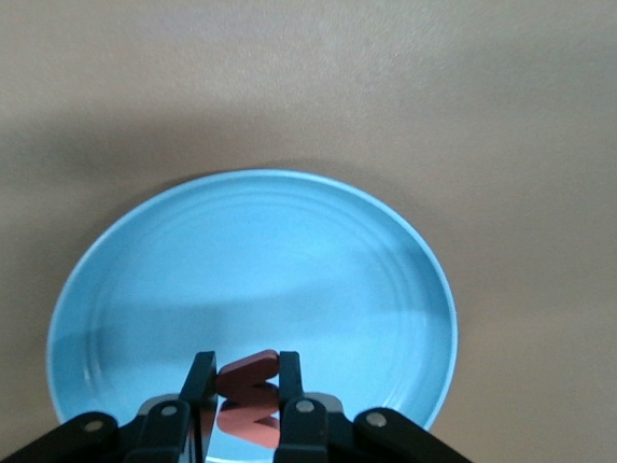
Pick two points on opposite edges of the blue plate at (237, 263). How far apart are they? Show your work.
Actual size ≈ 18.2 cm
Edges: (60, 295), (453, 299)
Size in pixels = √((453 - 60)² + (299 - 295)²) = 393 px
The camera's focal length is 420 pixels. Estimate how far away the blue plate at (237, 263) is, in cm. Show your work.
Depth = focal length × actual size / size in pixels = 420 × 18.2 / 393 = 19.5 cm
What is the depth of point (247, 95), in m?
0.192
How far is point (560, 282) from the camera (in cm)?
23.7
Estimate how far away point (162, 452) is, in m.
0.092
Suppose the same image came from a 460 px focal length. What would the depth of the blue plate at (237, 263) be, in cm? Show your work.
Depth = focal length × actual size / size in pixels = 460 × 18.2 / 393 = 21.3 cm
